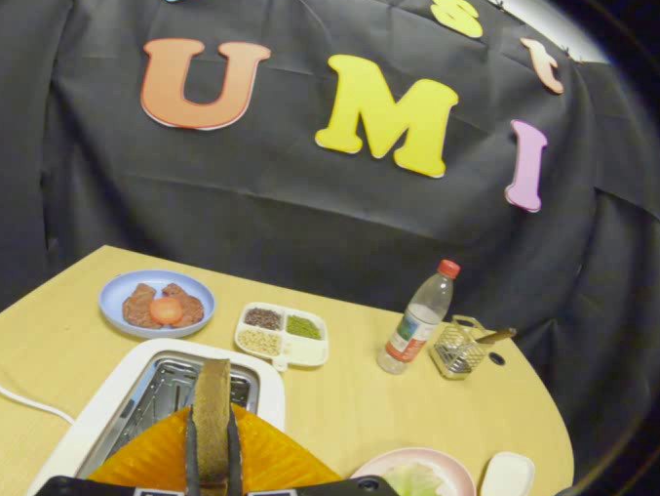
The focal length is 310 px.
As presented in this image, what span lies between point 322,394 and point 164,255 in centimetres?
59.6

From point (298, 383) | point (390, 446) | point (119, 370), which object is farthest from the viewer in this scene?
point (298, 383)

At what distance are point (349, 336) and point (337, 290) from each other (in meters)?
0.279

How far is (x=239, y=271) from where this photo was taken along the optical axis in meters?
0.818

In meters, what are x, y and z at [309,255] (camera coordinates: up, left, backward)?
(-0.022, 0.054, -0.839)

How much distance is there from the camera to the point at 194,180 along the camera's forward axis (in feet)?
2.367

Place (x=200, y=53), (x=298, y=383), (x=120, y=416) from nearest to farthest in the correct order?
(x=120, y=416) → (x=298, y=383) → (x=200, y=53)

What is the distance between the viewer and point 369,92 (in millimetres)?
739

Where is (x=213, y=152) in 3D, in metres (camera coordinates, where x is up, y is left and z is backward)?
(0.278, 0.272, -0.714)

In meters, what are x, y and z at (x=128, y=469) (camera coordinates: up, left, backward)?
(-0.081, 0.055, -0.059)

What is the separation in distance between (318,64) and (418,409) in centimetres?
88.7

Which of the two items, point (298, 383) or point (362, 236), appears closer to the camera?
point (298, 383)

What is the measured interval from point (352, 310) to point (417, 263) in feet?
0.906

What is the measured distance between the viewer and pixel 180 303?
497 millimetres

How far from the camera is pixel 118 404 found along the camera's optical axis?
13.2cm

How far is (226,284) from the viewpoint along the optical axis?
0.663 metres

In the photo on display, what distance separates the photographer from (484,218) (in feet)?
2.866

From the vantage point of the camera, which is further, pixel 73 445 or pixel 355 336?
pixel 355 336

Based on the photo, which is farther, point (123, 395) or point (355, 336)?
point (355, 336)

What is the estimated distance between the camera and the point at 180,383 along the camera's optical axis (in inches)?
6.98

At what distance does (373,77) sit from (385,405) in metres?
0.843

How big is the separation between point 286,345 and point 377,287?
46.0 centimetres

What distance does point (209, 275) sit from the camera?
681 mm
